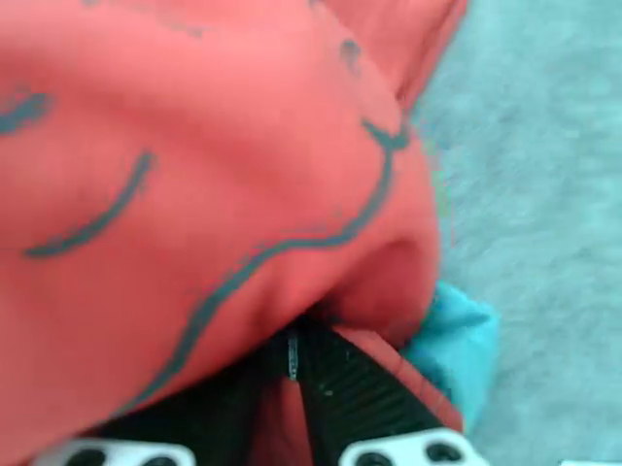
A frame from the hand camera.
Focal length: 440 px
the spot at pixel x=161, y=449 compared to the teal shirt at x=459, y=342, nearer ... The spot at pixel x=161, y=449.
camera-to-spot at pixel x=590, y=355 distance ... 13cm.
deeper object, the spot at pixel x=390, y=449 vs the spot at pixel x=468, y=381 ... The spot at pixel x=468, y=381.
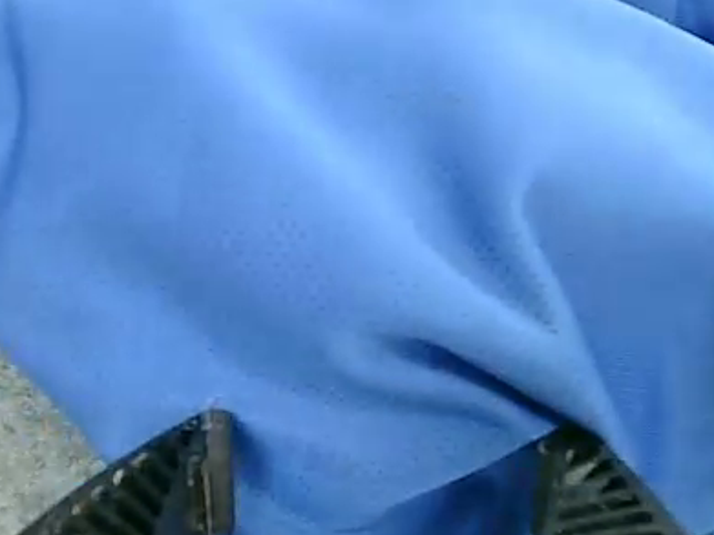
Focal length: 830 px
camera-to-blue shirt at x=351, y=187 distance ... 12cm.
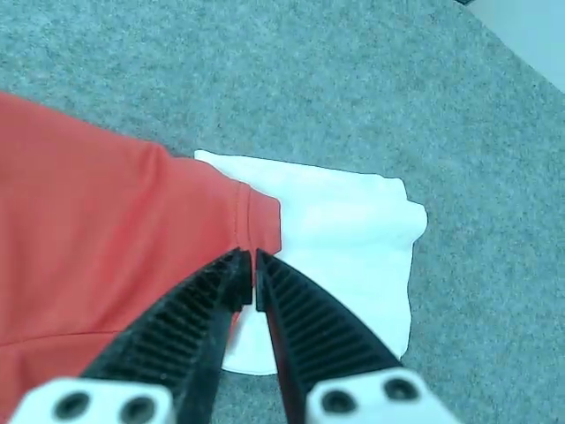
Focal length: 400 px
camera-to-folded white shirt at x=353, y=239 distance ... 29cm.
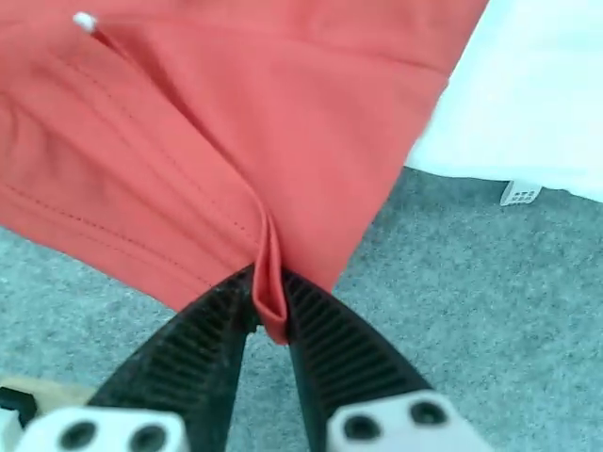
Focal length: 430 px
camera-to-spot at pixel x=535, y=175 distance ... 16cm.
